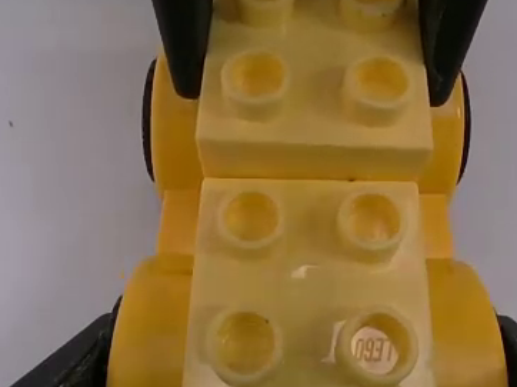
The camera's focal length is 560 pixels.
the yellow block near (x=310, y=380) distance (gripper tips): 0.028 metres.
